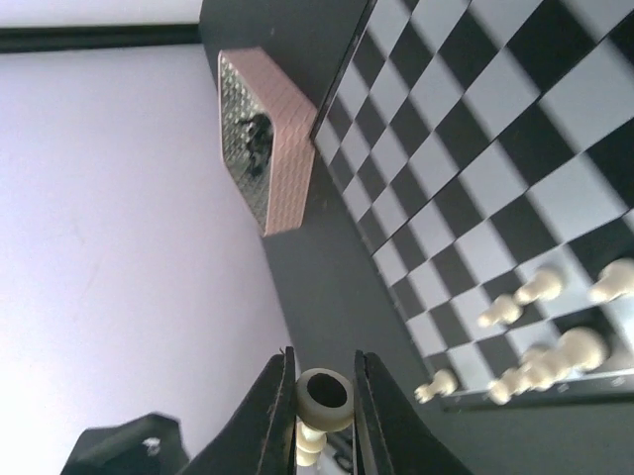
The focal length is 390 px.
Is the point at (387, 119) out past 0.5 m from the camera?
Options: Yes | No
No
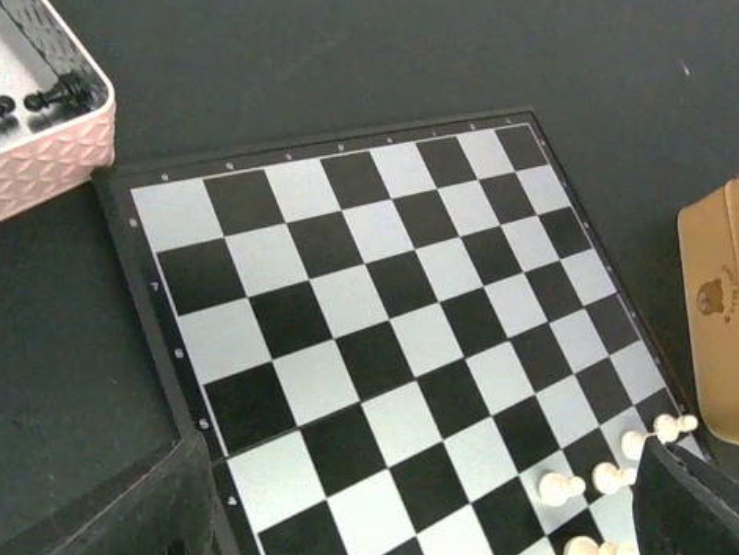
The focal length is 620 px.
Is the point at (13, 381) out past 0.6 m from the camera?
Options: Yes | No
No
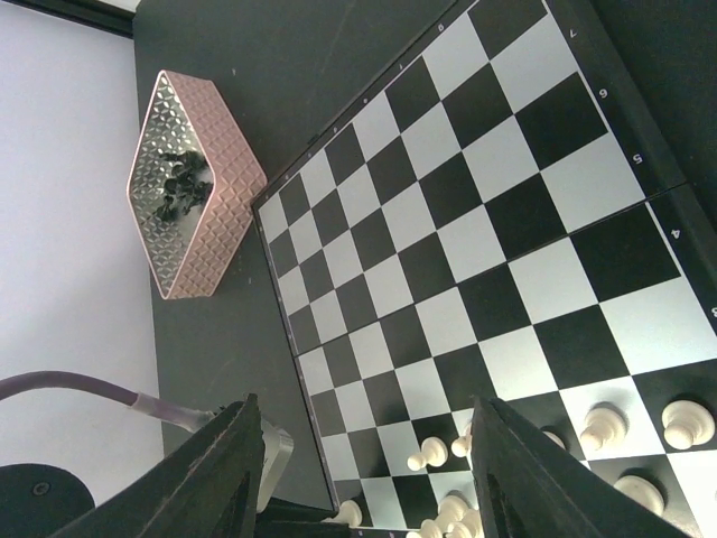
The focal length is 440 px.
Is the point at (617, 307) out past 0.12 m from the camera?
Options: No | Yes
Yes
